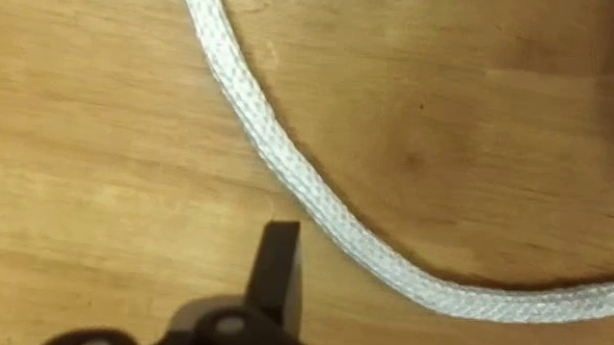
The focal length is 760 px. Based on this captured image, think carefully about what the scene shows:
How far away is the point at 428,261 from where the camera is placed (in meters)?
0.322

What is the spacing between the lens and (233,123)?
1.011 feet

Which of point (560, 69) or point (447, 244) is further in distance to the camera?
point (447, 244)

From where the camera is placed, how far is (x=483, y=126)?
11.97 inches

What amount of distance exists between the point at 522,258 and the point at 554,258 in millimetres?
14

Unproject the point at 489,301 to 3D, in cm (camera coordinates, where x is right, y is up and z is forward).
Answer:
(7.6, -5.4, 31.5)

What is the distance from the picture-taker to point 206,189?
1.037 ft

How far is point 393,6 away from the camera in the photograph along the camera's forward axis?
0.292 m

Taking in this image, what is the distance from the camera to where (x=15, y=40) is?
0.302 meters

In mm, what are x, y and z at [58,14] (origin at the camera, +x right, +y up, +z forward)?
(-95, 61, 298)

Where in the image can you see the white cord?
(497,301)

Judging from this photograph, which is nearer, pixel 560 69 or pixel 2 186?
pixel 560 69

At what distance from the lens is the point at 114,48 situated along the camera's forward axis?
30.1cm

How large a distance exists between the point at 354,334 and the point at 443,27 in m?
0.136

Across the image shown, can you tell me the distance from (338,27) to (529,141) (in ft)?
0.298

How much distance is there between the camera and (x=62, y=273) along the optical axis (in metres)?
0.328

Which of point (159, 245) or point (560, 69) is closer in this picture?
point (560, 69)

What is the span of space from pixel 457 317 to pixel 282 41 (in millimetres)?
136
